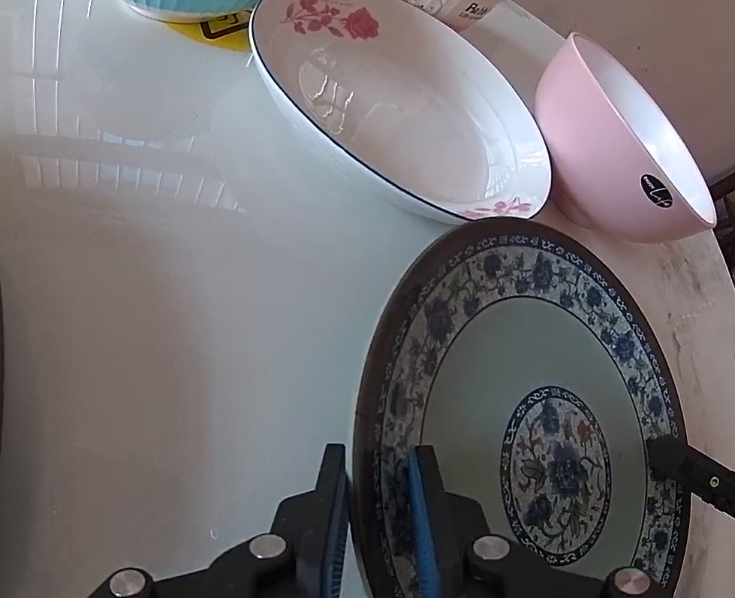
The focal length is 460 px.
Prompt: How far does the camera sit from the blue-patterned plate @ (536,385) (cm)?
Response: approximately 17.9 cm

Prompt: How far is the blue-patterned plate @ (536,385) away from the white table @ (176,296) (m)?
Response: approximately 0.142 m

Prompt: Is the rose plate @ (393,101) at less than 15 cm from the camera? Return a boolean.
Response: false

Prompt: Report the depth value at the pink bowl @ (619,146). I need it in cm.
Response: approximately 19.9 cm

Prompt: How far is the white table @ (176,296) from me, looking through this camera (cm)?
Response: approximately 13.6 cm

